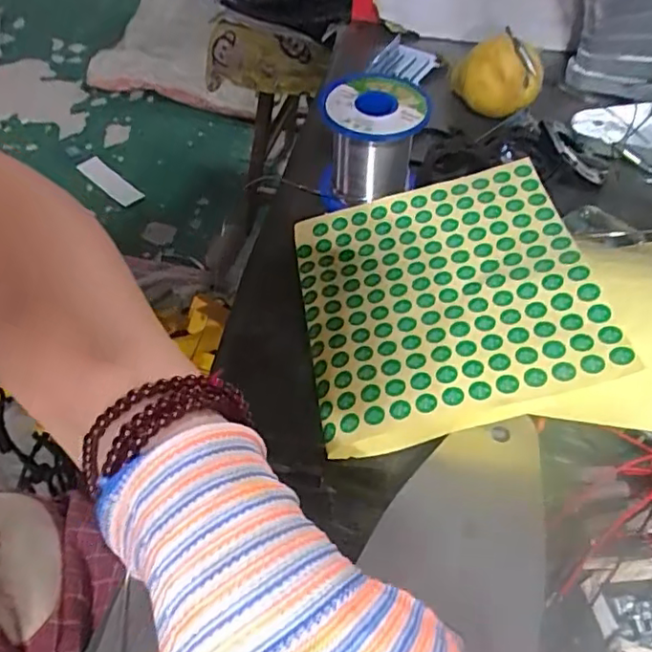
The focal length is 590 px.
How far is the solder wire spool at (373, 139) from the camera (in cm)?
36.7
